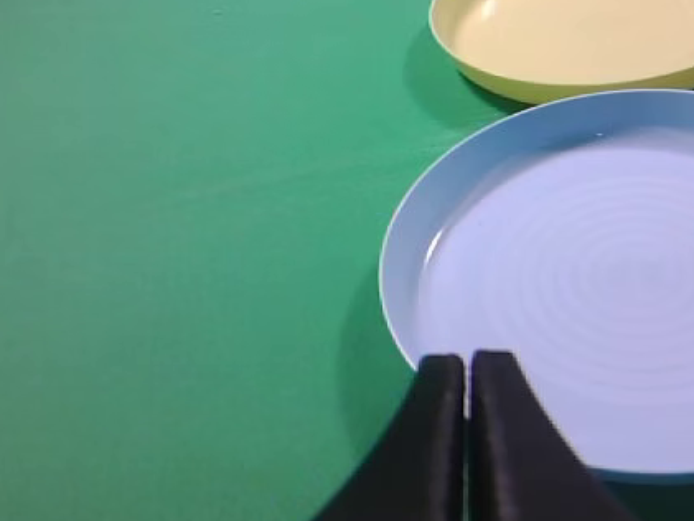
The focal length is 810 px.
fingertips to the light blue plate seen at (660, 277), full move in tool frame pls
right 76 mm, down 69 mm, forward 183 mm
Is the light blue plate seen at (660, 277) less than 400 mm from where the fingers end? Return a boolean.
true
